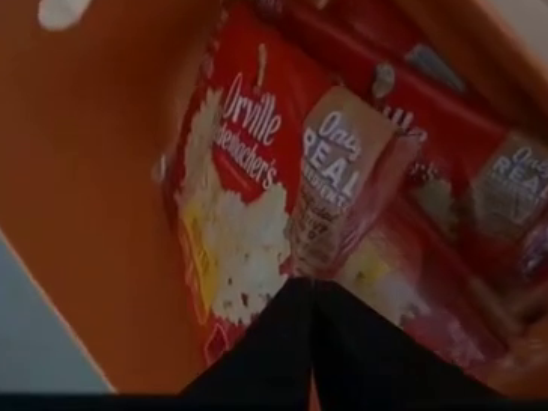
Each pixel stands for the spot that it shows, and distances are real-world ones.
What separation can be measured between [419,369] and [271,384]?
20 mm

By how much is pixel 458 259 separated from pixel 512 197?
0.03 metres

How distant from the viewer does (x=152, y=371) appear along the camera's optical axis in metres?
0.20

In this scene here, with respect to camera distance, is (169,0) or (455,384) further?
(169,0)

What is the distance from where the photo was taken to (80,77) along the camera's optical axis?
22.7cm

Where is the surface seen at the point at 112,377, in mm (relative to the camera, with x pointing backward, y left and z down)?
(-188, 63, 67)

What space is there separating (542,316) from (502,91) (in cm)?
9.2

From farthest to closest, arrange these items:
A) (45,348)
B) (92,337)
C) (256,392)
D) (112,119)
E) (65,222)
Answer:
1. (45,348)
2. (112,119)
3. (65,222)
4. (92,337)
5. (256,392)

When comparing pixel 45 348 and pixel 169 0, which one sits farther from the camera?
pixel 45 348

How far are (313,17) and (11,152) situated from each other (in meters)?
0.14

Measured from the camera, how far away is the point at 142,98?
0.857 ft

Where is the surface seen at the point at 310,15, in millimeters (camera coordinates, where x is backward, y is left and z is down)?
(-198, -15, -77)

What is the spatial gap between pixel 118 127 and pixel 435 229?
0.540 feet

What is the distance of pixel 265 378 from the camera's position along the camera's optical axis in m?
0.06

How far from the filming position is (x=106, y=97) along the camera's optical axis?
0.24 m

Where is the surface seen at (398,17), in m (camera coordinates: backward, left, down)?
(-0.212, -0.054, -0.081)

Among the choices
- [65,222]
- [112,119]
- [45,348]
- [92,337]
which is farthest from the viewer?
[45,348]

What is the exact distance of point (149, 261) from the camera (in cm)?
23.1

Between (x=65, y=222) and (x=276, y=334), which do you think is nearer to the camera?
(x=276, y=334)

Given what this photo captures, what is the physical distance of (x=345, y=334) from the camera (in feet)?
0.25

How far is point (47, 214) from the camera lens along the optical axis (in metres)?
0.21

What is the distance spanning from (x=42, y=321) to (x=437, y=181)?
191.4 cm

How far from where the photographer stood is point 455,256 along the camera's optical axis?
0.595ft
